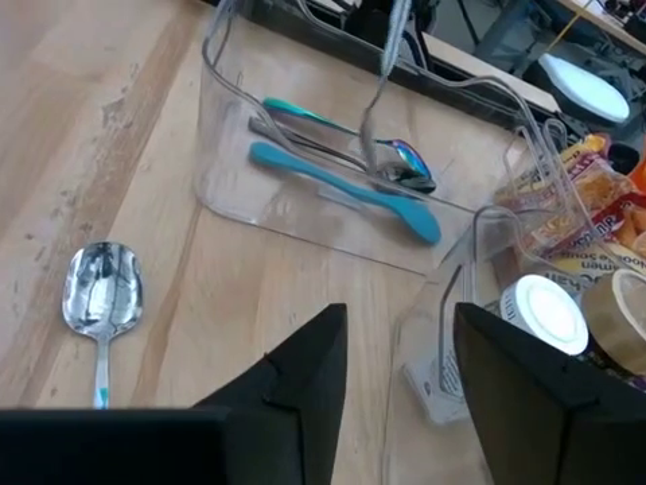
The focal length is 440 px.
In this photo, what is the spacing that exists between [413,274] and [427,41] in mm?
413

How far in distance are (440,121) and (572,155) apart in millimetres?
175

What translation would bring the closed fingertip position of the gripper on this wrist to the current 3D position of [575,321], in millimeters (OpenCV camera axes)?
(108, 21, 102)

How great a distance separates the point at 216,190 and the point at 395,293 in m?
0.151

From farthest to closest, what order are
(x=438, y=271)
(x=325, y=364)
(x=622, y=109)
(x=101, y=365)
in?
1. (x=622, y=109)
2. (x=438, y=271)
3. (x=101, y=365)
4. (x=325, y=364)

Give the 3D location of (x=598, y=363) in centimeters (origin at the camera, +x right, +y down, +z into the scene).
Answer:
(16.1, 7.1, 24.0)

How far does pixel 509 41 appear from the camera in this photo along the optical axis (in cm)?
251.5

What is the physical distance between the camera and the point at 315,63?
0.478 metres

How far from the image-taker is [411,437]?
0.264m

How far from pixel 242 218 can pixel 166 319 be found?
9.2 centimetres

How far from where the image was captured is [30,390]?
209 millimetres

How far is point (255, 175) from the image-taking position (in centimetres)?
33.4

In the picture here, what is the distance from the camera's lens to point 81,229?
0.868 ft

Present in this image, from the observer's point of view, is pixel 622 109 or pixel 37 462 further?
pixel 622 109

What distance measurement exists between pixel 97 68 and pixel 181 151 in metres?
0.097

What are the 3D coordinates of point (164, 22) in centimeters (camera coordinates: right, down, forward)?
(-14.6, -20.4, 41.6)

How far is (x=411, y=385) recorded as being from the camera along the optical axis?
28.1 centimetres

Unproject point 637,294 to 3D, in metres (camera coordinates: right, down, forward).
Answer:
(0.187, 0.031, 0.243)

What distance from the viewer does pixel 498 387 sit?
0.251 feet

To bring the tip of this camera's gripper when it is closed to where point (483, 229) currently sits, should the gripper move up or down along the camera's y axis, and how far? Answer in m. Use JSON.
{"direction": "up", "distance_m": 0.026}

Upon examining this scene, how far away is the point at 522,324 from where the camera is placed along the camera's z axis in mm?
199

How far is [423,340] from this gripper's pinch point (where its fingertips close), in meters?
0.173

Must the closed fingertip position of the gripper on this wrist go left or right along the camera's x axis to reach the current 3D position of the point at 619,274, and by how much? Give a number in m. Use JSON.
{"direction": "right", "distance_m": 0.157}

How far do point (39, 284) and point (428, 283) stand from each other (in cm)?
25.6

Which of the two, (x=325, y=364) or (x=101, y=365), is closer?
(x=325, y=364)

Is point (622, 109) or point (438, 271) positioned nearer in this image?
point (438, 271)

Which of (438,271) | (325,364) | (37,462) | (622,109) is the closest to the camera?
(37,462)
